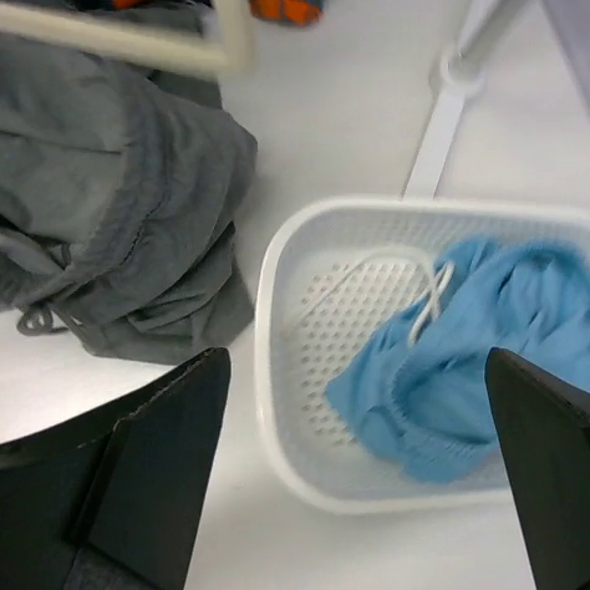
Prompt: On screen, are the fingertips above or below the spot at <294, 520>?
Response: The fingertips appear above the spot at <294, 520> in the frame.

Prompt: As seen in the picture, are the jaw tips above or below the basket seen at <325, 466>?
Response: The jaw tips appear above the basket seen at <325, 466> in the picture.

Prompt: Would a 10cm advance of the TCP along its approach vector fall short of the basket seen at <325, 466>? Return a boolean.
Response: false

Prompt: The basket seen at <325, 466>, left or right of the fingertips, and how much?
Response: About 2.9cm left.

